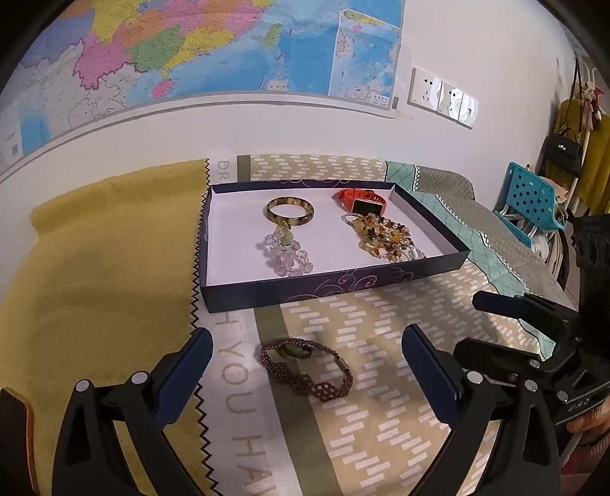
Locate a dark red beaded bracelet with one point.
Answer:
(305,367)

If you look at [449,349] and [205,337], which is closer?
[205,337]

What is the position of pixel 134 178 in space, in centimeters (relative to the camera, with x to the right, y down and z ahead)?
(-28.4, -14.2, 29.3)

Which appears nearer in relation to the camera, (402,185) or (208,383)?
(208,383)

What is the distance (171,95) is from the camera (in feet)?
0.818

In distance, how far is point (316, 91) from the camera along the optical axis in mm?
319

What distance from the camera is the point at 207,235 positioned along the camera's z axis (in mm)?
217

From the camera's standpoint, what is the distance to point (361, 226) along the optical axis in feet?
0.935

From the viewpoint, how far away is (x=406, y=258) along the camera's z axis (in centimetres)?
26.0

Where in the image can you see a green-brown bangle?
(291, 211)

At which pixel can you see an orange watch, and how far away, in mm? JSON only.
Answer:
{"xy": [362, 202], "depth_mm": 305}

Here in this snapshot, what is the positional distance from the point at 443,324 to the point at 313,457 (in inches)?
6.51

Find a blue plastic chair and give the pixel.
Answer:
(533, 196)

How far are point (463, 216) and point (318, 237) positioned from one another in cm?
32.6

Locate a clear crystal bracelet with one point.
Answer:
[288, 253]

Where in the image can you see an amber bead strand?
(386, 236)

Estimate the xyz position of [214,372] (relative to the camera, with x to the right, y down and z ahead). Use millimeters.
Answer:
(-63, 75, 141)

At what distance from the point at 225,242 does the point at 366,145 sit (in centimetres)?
34.1

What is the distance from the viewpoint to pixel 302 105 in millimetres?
331

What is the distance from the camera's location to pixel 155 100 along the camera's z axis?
0.796ft

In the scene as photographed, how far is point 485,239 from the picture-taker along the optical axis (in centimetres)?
32.0

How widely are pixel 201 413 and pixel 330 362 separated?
98 mm

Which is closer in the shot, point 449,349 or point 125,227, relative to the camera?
point 449,349
